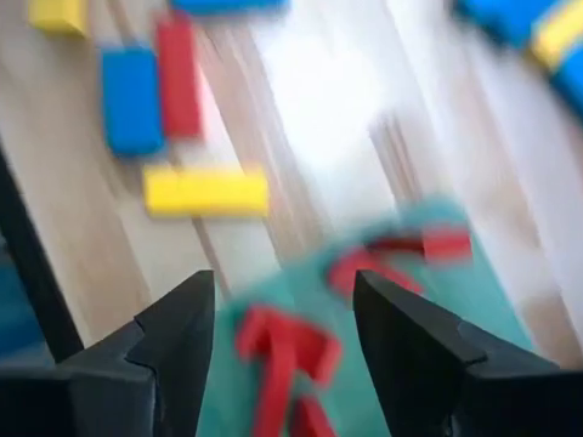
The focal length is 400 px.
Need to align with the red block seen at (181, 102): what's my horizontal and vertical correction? 50 mm left and 39 mm up
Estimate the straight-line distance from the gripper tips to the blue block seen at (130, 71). approx. 179 mm
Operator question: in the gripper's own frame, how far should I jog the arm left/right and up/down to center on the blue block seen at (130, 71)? 78 mm left and 57 mm up
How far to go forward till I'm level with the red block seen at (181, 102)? approx. 158 mm
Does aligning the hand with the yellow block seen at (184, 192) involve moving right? no
